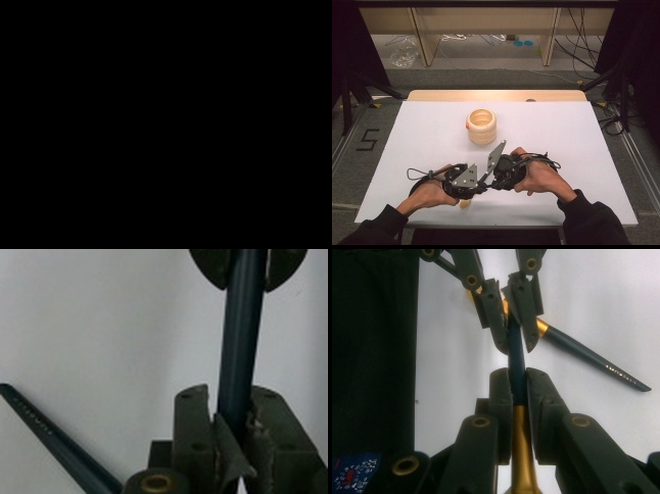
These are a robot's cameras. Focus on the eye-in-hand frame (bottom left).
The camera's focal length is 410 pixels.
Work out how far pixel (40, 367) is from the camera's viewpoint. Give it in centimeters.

Estimated at 20.7 centimeters.

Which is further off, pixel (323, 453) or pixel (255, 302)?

It's pixel (323, 453).

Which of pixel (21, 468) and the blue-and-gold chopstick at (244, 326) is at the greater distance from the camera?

Farther: pixel (21, 468)

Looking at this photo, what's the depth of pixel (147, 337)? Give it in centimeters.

Approximately 19.9 centimeters.

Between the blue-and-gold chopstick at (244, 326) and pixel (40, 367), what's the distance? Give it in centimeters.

I get 14.9 centimeters.

